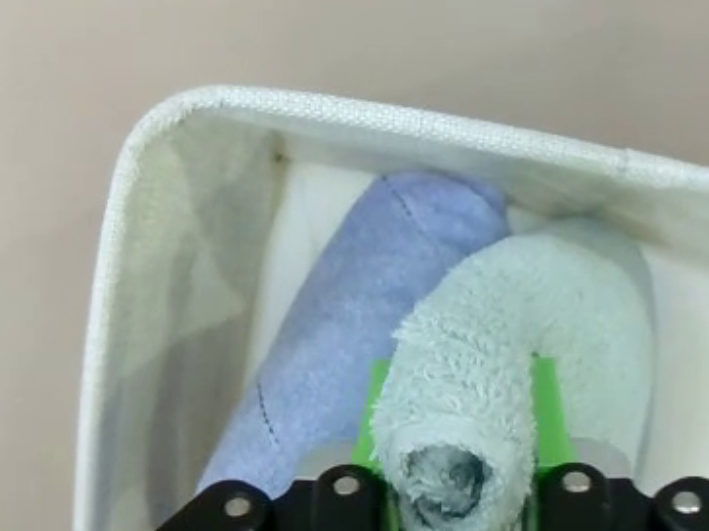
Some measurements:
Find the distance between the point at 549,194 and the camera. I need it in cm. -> 22.9 cm.
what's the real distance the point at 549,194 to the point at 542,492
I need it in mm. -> 144 mm.
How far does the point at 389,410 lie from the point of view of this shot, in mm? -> 118 mm.
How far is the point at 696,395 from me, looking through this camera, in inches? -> 11.7 in.
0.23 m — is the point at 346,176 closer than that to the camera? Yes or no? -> No.
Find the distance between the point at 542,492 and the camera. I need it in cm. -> 10.2 cm.
